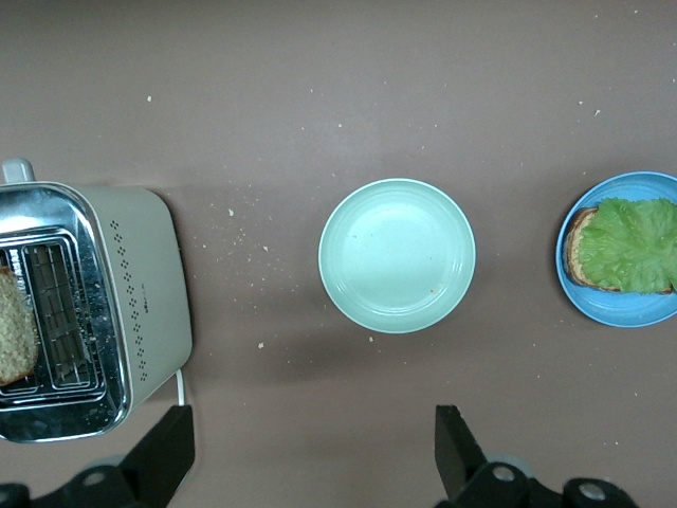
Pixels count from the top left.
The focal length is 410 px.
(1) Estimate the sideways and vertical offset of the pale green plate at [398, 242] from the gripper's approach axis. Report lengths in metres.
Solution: right 0.08 metres and up 0.05 metres
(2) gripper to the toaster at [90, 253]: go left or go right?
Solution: left
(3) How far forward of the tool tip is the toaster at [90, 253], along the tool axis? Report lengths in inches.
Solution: 8 inches
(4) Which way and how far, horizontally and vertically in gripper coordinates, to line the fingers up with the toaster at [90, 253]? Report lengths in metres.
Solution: left 0.22 metres and up 0.05 metres
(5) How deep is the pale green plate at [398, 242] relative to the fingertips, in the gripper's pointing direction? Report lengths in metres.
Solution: 0.38 metres
